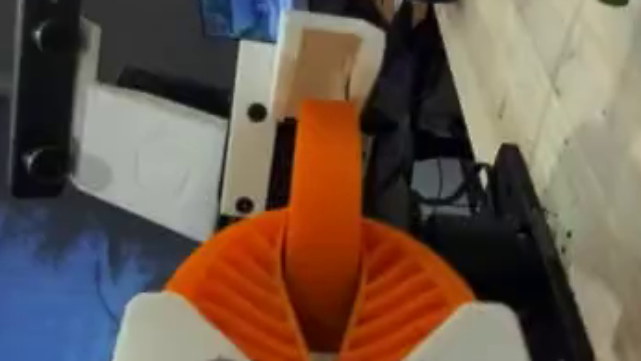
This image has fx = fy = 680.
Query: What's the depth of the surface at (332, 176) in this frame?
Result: 158 mm
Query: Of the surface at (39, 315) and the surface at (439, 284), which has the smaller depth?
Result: the surface at (439, 284)
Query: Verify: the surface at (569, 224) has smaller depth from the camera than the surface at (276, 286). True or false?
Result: false
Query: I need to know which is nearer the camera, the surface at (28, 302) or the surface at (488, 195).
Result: the surface at (488, 195)
